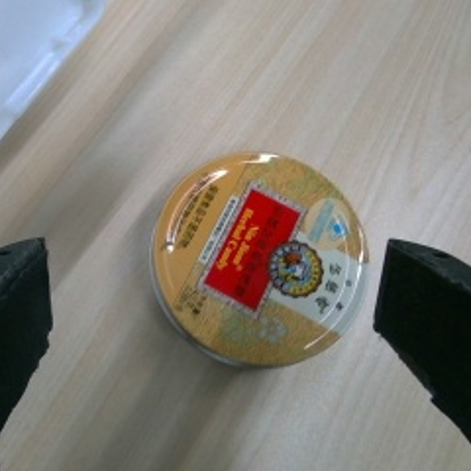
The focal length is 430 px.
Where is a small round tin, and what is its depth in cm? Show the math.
Position in the image: (258, 258)
Endpoints: (152, 260), (366, 260)
Size in the image = 366 − 152 = 214 px
Physical size ≈ 6.9 cm
Distance = focal length × physical size ÷ size in the image = 430 × 6.9 ÷ 214 = 13.9 cm
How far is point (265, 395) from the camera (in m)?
0.148
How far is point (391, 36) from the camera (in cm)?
19.5
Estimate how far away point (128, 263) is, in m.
0.156
